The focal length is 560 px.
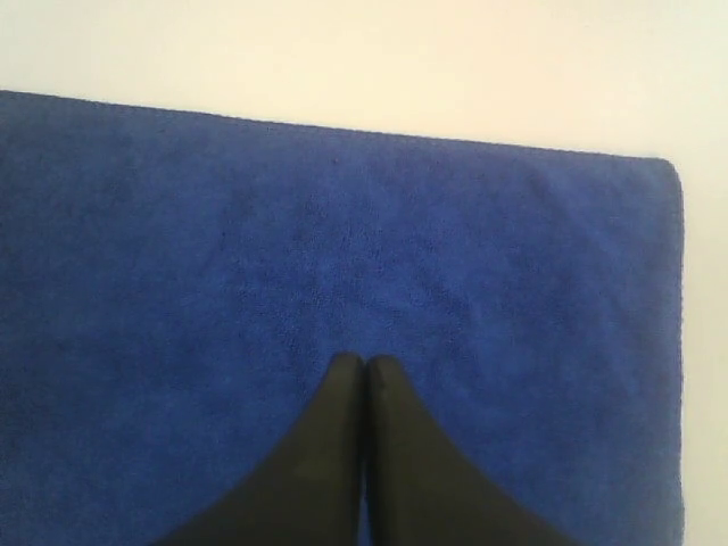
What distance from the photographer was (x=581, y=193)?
0.753 ft

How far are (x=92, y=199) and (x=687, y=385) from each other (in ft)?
0.809

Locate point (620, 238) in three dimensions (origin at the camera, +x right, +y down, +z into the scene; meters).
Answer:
(0.102, -0.004, 0.224)

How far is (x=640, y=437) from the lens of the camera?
7.94 inches

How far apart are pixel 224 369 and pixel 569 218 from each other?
0.145 m

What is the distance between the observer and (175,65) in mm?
260

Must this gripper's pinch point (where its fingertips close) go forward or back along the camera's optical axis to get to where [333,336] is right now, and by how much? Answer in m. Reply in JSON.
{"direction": "forward", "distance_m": 0.087}

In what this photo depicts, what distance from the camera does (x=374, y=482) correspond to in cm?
8.6

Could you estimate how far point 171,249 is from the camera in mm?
216

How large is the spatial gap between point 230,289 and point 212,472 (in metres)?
0.064

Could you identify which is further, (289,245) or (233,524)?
(289,245)

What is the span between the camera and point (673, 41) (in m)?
0.282

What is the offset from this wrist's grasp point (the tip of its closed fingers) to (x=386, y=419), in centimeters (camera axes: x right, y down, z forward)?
(0.4, -0.5, -3.1)

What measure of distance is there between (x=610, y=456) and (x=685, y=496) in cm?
4.0

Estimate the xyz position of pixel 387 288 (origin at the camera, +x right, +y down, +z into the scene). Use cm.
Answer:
(0.9, 1.5, 21.4)

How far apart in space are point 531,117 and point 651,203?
70 mm

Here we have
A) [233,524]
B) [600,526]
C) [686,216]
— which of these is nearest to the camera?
[233,524]

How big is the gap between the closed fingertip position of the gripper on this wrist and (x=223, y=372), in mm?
97

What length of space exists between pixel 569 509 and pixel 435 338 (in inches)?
2.83

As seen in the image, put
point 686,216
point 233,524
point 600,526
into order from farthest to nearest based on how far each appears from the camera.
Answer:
point 686,216 → point 600,526 → point 233,524

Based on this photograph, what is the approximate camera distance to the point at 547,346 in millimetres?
210

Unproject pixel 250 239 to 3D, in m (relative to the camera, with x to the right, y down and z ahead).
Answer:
(-0.044, -0.004, 0.218)

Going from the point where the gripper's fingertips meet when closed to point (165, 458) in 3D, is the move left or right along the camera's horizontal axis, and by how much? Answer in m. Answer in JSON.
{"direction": "left", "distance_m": 0.067}

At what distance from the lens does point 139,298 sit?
21.0 centimetres

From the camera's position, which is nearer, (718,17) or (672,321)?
(672,321)

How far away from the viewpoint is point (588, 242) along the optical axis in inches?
8.77

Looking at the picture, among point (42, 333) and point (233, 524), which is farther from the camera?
point (42, 333)
